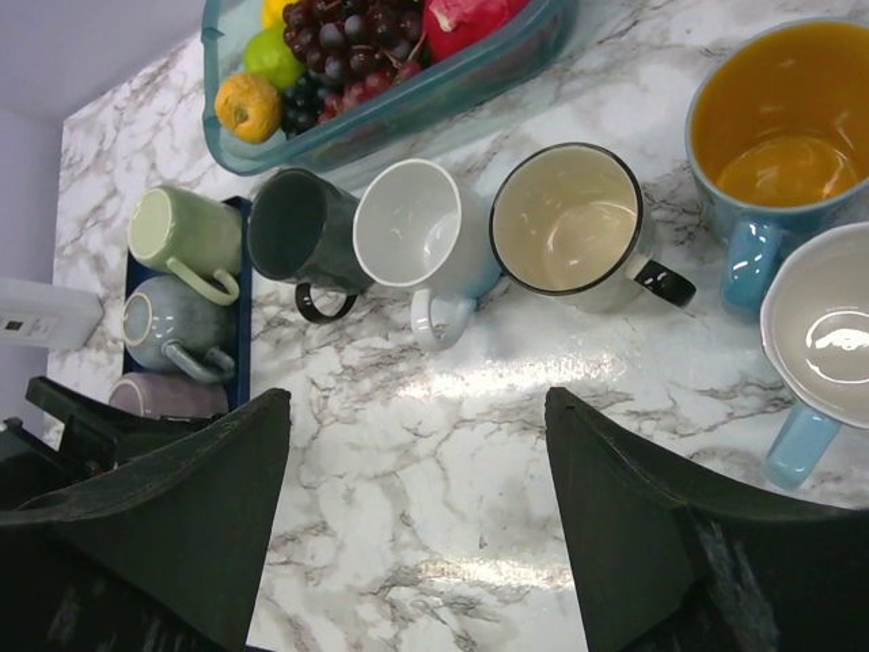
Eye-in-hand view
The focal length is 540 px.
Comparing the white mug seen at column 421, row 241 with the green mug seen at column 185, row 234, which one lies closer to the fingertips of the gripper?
The white mug
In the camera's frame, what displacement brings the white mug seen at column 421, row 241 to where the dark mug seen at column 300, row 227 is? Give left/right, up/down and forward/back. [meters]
0.099 m to the left, 0.011 m up and 0.002 m back
